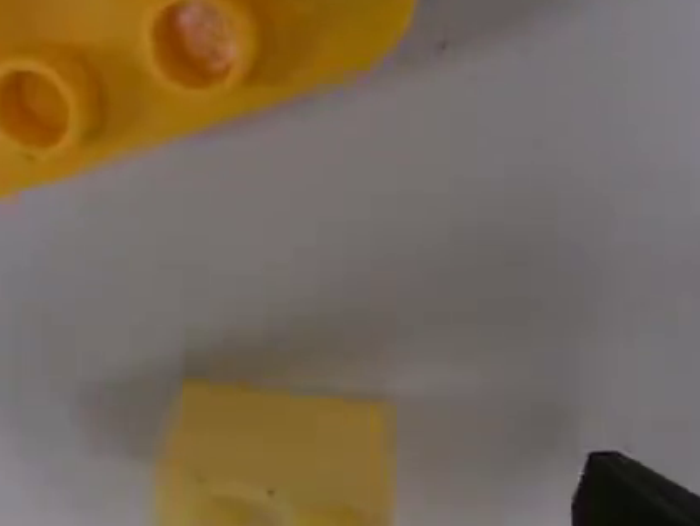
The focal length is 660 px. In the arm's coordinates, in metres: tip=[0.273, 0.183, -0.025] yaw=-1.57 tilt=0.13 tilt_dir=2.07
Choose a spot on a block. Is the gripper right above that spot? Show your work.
Block: pixel (277, 503)
Spot straight below the gripper: (269, 493)
Offset right in the image ≈ 0.002 m
Offset up in the image ≈ 0.008 m
Image right, in the arm's axes = (cos(yaw), sin(yaw)) = (cos(-1.57), sin(-1.57)) = (0.001, -1.000)
Image up, in the arm's axes = (-sin(yaw), cos(yaw)) = (1.000, 0.001)
Move = offset right × image right + offset up × image up = 0.002 × (0.001, -1.000) + 0.008 × (1.000, 0.001) = (0.008, -0.002) m
Target = tip + move = (0.273, 0.183) + (0.008, -0.002) = (0.281, 0.181) m
Distance to move = √(0.008² + (-0.002)²) = 0.008 m
Lined up (within 0.02 m)? 0.008 < 0.02, so yes
